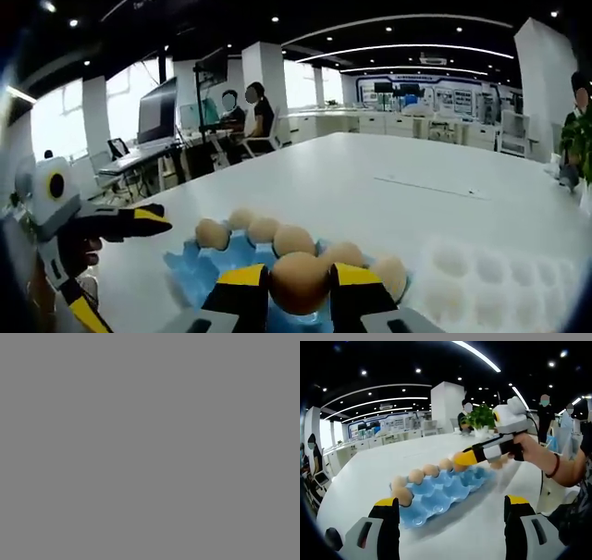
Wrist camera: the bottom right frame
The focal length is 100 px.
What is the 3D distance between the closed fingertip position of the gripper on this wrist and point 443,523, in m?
0.078

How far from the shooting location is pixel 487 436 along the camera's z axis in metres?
0.913

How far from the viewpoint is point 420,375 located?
260.9 centimetres

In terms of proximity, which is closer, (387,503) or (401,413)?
(387,503)

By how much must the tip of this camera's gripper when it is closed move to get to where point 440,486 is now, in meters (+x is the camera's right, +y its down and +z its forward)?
(-0.016, 0.017, 0.061)

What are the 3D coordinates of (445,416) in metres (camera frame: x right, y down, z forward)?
(-0.147, -1.314, 3.404)

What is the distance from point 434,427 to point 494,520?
337.6cm

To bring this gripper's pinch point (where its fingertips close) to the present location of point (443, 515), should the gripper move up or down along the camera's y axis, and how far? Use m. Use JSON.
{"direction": "down", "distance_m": 0.070}

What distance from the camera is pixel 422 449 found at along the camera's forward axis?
2.121ft

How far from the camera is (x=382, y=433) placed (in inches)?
89.06

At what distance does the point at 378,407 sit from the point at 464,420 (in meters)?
6.556

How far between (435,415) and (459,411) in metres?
0.998

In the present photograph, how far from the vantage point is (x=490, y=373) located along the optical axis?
248.2cm

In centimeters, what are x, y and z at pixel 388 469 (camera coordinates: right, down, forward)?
(-26.0, 7.3, 34.7)

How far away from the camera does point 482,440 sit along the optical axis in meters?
0.846

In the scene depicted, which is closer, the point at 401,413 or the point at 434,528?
the point at 434,528

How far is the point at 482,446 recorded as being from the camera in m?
0.186

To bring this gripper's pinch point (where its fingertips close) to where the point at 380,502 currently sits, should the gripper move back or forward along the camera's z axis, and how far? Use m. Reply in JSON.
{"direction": "back", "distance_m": 0.051}

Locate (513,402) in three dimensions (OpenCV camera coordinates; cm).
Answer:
(12.9, -10.1, 14.6)

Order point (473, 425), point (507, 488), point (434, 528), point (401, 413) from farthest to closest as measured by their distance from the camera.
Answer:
point (401, 413), point (473, 425), point (507, 488), point (434, 528)

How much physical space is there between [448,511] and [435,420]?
340.3cm

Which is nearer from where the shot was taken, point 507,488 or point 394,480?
point 394,480

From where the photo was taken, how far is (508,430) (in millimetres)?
162

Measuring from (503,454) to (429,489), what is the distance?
172 millimetres

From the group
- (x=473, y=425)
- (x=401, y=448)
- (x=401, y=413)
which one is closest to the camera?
(x=401, y=448)

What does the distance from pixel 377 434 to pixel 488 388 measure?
16.187 ft

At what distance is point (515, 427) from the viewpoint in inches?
6.11
